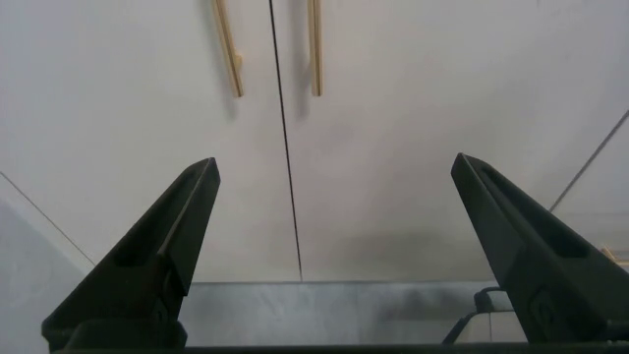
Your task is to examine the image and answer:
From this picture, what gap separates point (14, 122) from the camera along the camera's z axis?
319 mm

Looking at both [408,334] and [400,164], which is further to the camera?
[408,334]

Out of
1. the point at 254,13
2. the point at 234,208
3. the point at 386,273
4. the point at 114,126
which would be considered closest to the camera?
the point at 254,13

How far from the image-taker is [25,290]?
504mm

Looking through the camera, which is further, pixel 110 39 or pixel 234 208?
pixel 234 208

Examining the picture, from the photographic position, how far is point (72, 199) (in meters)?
0.408

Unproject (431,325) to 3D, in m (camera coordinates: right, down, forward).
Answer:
(0.263, 0.320, 0.691)

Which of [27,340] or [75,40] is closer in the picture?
[75,40]

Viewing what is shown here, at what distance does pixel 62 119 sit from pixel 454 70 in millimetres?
401

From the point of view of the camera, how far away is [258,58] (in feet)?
0.941

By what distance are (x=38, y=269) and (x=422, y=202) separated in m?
0.643

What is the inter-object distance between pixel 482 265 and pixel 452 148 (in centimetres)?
34.0

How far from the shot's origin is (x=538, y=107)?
342 millimetres

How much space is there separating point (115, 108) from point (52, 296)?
0.462 m

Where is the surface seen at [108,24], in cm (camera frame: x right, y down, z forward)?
(-17.0, -13.1, 25.6)

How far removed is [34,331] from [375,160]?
0.628 meters

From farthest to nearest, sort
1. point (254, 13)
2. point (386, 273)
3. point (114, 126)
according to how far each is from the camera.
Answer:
1. point (386, 273)
2. point (114, 126)
3. point (254, 13)

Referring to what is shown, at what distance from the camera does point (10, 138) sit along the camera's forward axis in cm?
33.2

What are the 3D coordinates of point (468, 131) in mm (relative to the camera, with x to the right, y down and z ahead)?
(179, -58, 362)

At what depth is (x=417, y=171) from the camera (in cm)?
40.7

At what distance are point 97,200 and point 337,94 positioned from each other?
1.124 ft

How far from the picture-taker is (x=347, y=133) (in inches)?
13.99

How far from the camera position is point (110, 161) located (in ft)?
1.197
